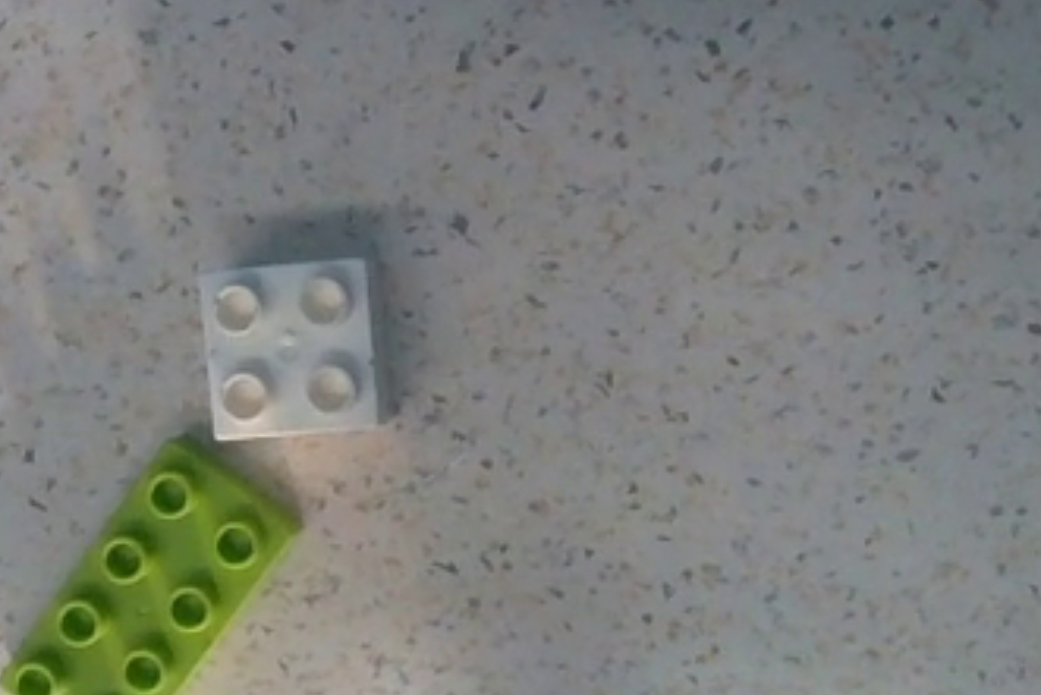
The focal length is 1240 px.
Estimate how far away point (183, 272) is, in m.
0.247
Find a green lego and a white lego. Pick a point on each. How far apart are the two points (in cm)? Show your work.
Green lego: at (149, 599), depth ≈ 24.4 cm
White lego: at (300, 347), depth ≈ 22.7 cm
Offset in the image plane ≈ 5.8 cm
Depth offset = 24.4 − 22.7 = 1.7 cm
Total distance = √(offset in the image plane² + depth offset²) = √(5.8² + 1.7²) = 6.0 cm
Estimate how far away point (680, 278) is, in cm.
24.1
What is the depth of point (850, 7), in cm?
23.3
